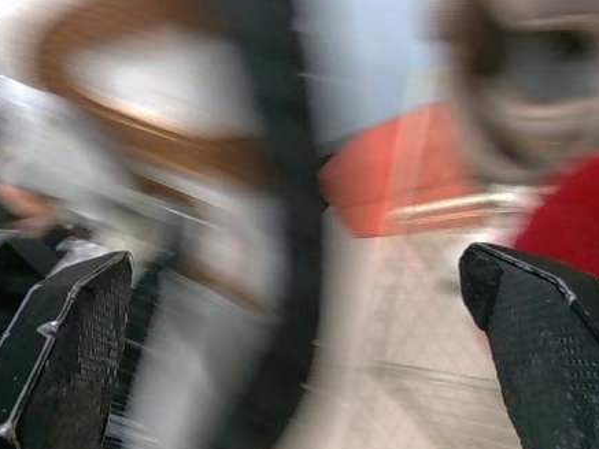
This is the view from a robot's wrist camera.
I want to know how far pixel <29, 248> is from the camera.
approximately 188 millimetres

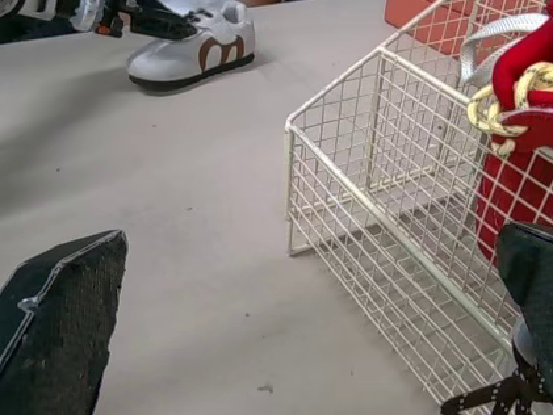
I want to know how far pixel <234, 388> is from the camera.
approximately 283 millimetres

